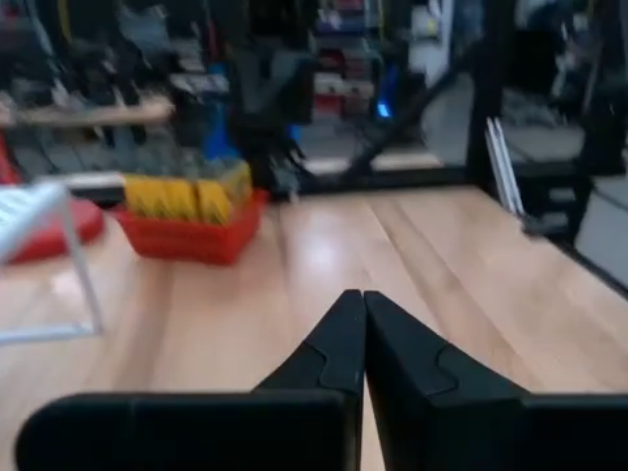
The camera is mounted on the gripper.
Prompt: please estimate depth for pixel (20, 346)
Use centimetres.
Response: 37.6cm

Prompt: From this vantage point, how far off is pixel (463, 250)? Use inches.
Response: 19.9in

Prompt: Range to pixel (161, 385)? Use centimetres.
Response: 33.0cm

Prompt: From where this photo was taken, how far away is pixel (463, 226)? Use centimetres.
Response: 56.5cm

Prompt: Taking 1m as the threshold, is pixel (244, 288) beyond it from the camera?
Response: Nope

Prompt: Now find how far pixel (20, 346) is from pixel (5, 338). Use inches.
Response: 0.9in

